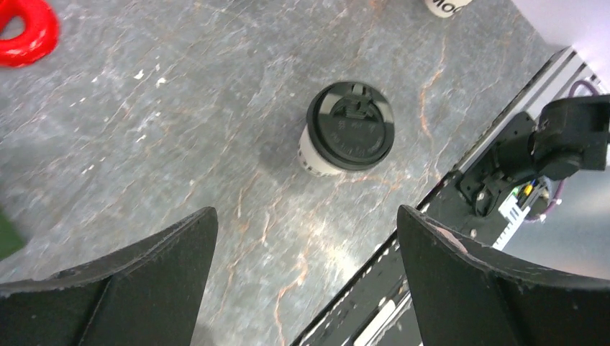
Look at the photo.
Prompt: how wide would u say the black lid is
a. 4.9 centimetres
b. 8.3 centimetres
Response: b

